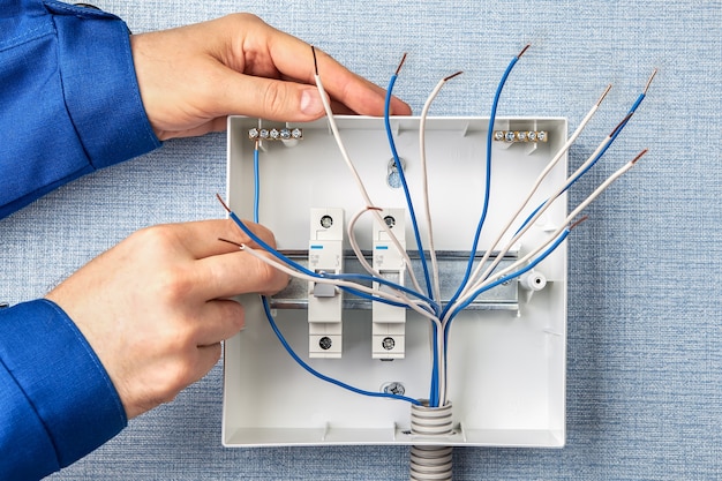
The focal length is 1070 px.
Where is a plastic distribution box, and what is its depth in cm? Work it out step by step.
Pixel: (479, 336)
Edge pixels: (363, 442), (446, 119)
Size in pixels = sqrt((446 - 363)**2 + (442 - 119)**2) = 333 px
Physical size ~ 18.8 cm
Depth = focal length * physical size / size in pixels = 1070 * 18.8 / 333 = 60.4 cm
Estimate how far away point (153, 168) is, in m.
0.634
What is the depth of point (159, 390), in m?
0.524
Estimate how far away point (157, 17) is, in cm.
63.4
